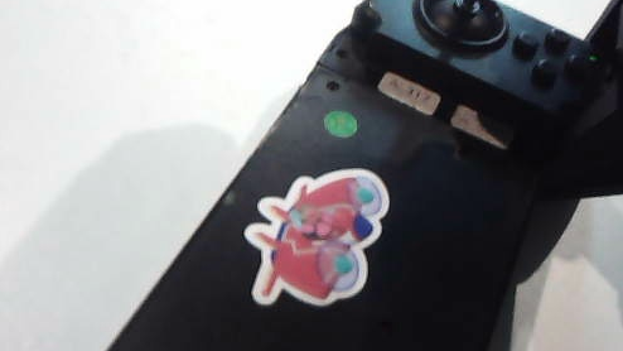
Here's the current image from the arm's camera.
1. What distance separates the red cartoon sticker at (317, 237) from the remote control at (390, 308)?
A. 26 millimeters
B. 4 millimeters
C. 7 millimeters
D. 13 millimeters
A. 26 millimeters
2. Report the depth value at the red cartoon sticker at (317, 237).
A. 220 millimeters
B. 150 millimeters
B. 150 millimeters
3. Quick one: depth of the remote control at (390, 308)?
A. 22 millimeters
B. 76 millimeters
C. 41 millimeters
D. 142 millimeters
D. 142 millimeters
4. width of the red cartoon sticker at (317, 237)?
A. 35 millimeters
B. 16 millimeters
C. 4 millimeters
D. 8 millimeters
A. 35 millimeters
